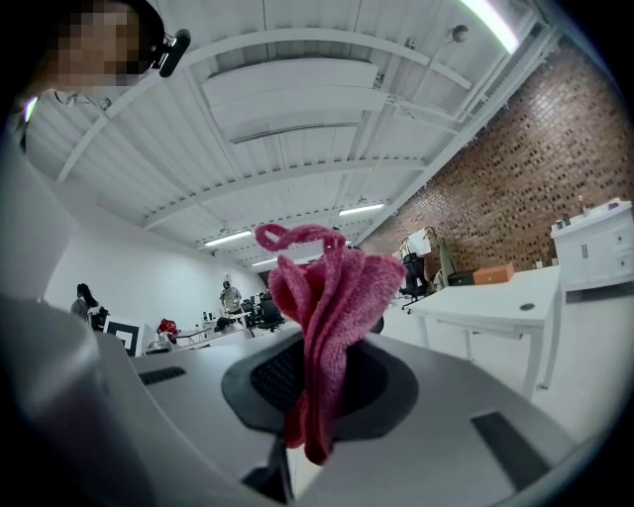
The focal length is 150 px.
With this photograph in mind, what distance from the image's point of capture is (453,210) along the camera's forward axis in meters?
2.181

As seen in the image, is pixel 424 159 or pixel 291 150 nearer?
pixel 291 150

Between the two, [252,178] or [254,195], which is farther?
[254,195]

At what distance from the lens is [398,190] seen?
358.1 centimetres

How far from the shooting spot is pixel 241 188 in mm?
2090

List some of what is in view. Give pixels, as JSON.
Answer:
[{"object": "crumpled pink cloth", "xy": [326, 307]}]

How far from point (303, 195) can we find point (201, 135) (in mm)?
2147

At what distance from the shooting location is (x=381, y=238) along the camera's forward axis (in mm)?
5003

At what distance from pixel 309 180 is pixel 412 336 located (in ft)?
10.052

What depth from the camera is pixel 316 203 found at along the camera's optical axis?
3.518 metres

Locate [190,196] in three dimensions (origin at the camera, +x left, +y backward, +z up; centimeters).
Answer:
(222.1, -198.1, 99.5)

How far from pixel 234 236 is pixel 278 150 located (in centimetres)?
212.3

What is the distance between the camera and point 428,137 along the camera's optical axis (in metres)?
1.865

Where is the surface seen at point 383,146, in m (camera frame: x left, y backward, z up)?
(-1.048, -2.070, 1.819)

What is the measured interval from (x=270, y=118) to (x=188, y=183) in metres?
1.687

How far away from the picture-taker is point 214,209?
8.319ft

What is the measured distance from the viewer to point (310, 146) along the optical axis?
1855mm

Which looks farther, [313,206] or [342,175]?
[313,206]
